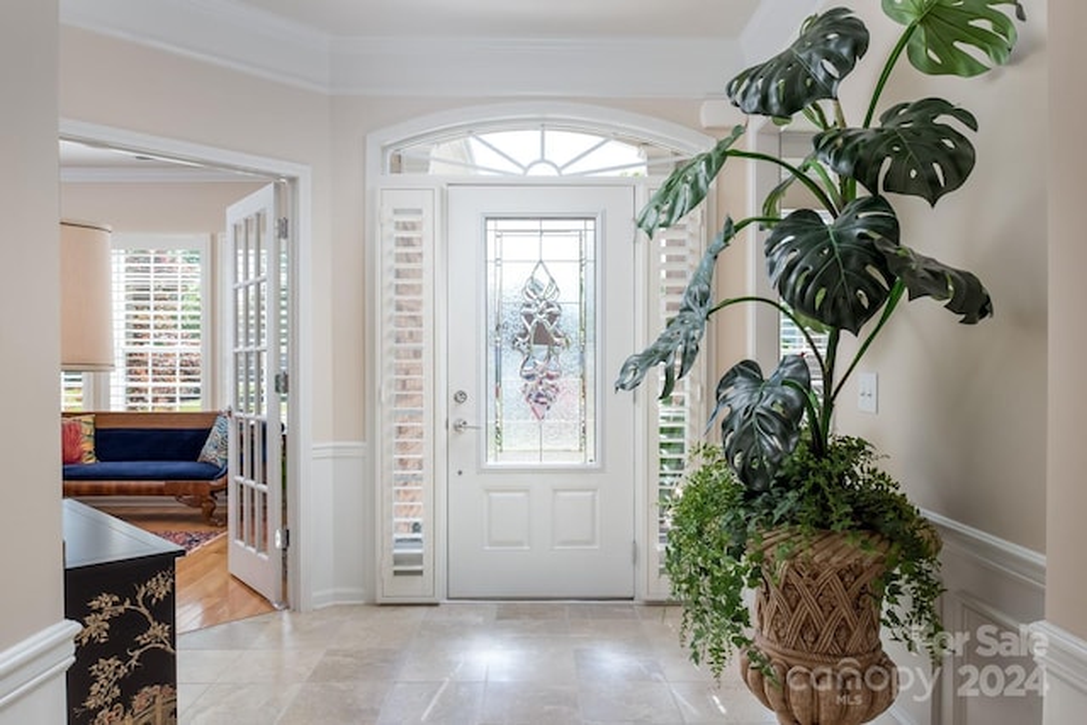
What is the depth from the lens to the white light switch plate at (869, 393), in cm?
212.3
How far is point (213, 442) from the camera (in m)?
5.160
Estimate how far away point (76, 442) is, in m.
5.148
